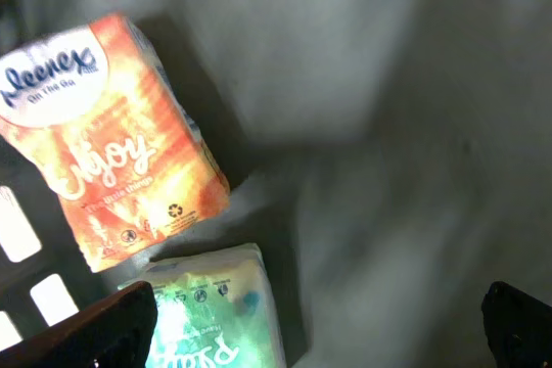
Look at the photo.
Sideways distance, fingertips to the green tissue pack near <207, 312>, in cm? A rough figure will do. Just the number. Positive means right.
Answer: -4
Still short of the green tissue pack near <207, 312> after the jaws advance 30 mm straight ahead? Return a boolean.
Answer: false
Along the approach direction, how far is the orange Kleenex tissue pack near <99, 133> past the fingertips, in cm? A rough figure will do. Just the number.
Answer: 3
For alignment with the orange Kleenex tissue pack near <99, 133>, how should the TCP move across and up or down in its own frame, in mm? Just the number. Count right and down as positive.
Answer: (-69, -41)
